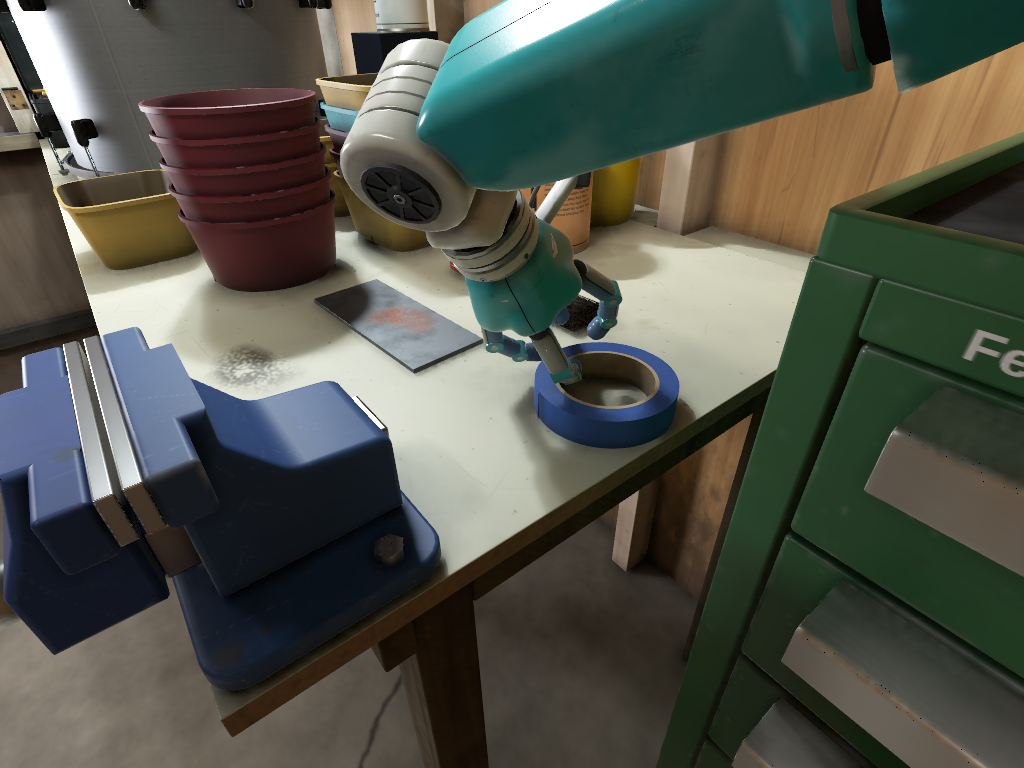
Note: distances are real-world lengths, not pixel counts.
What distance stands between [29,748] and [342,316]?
3.327 feet

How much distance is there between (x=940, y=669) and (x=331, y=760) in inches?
39.33

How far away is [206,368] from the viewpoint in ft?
1.629

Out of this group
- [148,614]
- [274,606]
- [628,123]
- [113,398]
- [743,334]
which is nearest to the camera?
[628,123]

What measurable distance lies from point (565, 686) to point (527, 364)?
2.525 feet

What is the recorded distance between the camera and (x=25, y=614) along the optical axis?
0.224 metres

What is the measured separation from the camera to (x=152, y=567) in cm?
25.4

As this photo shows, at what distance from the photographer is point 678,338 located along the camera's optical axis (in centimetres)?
52.8

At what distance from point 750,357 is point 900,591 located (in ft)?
1.059

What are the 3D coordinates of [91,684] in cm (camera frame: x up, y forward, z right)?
(-56.2, 101.6, -78.6)

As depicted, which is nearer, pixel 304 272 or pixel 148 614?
pixel 304 272

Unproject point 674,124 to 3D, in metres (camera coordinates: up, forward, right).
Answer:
(0.092, 0.193, 0.058)

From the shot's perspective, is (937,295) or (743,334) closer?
(937,295)

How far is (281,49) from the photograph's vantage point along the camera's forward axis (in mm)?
1038

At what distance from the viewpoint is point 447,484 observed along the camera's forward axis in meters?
0.368

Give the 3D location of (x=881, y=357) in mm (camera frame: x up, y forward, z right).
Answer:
(9, 176, 119)

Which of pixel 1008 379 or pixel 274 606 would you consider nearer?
pixel 1008 379

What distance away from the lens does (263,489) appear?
26.6 cm

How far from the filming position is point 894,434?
14.8cm

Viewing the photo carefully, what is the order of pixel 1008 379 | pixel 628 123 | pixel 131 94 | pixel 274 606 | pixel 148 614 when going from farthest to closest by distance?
1. pixel 148 614
2. pixel 131 94
3. pixel 274 606
4. pixel 628 123
5. pixel 1008 379

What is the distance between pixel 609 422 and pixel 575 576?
2.970 feet

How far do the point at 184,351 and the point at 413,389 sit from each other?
0.241 m

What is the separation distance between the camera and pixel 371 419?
32.0 centimetres
